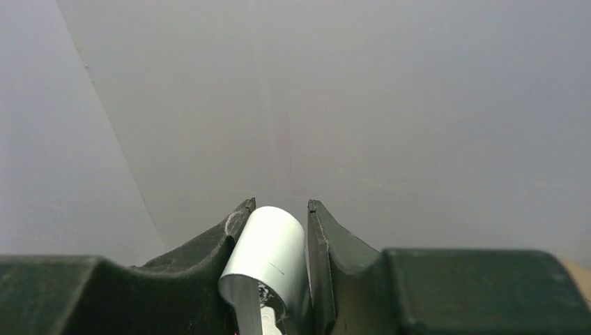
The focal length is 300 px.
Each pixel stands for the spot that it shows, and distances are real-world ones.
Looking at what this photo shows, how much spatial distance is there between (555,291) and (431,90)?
0.444 m

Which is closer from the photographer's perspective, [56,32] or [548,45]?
[548,45]

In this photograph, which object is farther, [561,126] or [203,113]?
[203,113]

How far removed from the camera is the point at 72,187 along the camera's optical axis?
0.600 m

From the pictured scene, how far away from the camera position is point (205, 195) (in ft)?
2.262

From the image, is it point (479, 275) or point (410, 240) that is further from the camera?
point (410, 240)

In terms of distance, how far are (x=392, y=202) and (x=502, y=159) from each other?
0.585 feet

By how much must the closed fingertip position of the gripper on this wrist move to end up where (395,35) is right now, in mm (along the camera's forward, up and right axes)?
(259, 201, 143)

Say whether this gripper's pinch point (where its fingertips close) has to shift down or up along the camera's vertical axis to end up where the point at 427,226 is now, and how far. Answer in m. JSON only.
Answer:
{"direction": "down", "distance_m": 0.079}

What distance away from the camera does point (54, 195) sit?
0.571m

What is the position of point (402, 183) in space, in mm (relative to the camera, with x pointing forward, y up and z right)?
(506, -22, 178)

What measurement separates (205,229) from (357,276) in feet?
2.493

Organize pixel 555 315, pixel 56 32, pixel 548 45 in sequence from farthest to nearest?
pixel 56 32, pixel 548 45, pixel 555 315

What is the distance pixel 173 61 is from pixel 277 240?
535 millimetres

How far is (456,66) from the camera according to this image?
1.311 ft

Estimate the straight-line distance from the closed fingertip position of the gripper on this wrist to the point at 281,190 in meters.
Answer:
0.461

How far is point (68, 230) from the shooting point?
59.9 cm

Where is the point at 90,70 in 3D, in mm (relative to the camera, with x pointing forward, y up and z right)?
(608, 204, -417)

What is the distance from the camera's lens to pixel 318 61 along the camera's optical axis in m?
0.462

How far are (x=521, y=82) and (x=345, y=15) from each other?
24.5 centimetres

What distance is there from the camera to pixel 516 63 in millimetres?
373

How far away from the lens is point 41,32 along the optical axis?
528mm

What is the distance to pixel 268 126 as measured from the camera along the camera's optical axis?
0.548 m

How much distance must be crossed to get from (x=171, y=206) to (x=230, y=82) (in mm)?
385

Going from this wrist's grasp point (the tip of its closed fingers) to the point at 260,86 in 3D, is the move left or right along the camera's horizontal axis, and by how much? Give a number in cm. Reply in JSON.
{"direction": "left", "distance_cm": 5.3}

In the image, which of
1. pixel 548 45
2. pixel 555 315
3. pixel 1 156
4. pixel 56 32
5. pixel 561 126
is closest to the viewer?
pixel 555 315

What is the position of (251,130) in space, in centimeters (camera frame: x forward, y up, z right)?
(56.4, 7.5, -8.2)
